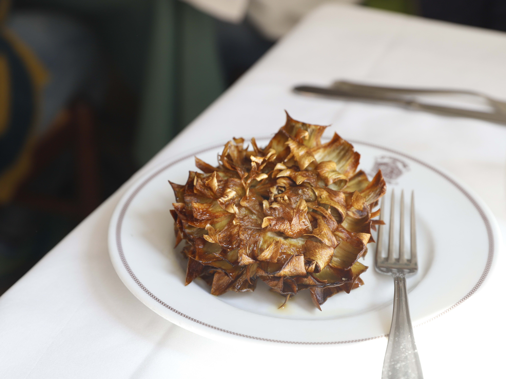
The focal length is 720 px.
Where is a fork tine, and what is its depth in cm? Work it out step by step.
Pixel: (401, 232)
Opposite edges: (401, 262), (403, 189)
Span in pixels = sqrt((403 - 401)^2 + (262 - 189)^2) = 73 px
True span ≈ 4.1 cm
Distance = focal length * true span / span in pixels = 720 * 4.1 / 73 = 40.4 cm
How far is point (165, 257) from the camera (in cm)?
40.6
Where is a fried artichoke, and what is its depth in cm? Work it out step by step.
Pixel: (279, 216)
Opposite edges: (175, 231), (383, 193)
Span in pixels = sqrt((383 - 175)^2 + (231 - 193)^2) = 211 px
True span ≈ 11.1 cm
Distance = focal length * true span / span in pixels = 720 * 11.1 / 211 = 37.9 cm
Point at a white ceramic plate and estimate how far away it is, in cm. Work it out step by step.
Pixel: (300, 321)
Opposite edges: (115, 267), (494, 248)
Span in pixels = sqrt((494 - 115)^2 + (267 - 248)^2) = 379 px
True span ≈ 20.6 cm
Distance = focal length * true span / span in pixels = 720 * 20.6 / 379 = 39.1 cm
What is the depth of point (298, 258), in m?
0.362
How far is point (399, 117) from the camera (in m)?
0.582
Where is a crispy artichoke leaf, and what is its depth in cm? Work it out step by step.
Pixel: (338, 155)
Opposite edges: (320, 145), (357, 166)
Span in pixels = sqrt((357 - 320)^2 + (166 - 145)^2) = 43 px
True span ≈ 2.4 cm
Distance = focal length * true span / span in pixels = 720 * 2.4 / 43 = 40.2 cm
